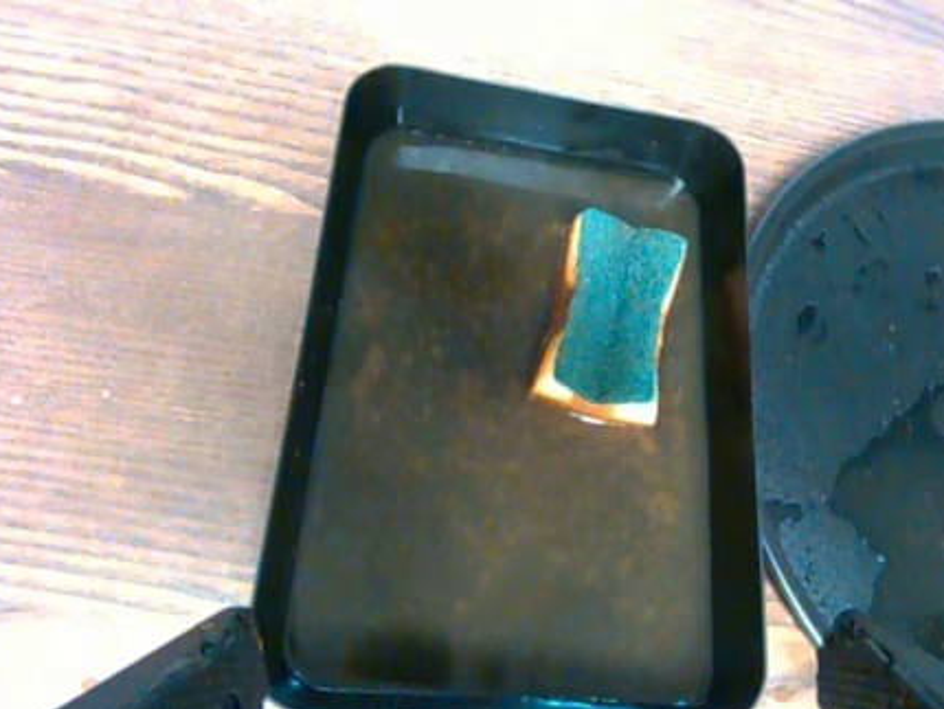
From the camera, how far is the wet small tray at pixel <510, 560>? That's 30 centimeters.
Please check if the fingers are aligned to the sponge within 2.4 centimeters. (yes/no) No
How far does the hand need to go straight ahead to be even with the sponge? Approximately 21 centimeters.
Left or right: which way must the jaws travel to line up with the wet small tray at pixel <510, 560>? Left.
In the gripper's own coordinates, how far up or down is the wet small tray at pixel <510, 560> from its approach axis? It's 12 centimeters down.
